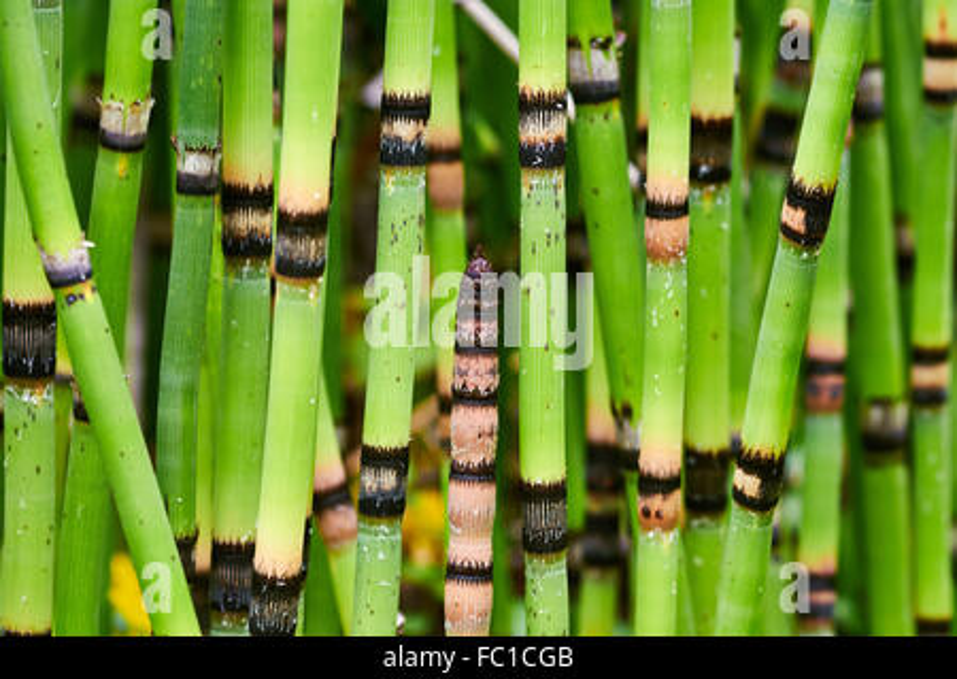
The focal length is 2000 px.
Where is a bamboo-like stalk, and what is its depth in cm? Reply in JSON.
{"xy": [881, 362], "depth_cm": 38.9}
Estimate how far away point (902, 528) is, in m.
0.40
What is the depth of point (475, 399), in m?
0.29
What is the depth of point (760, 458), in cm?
30.8
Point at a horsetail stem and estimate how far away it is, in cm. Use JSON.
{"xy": [824, 420], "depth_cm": 37.4}
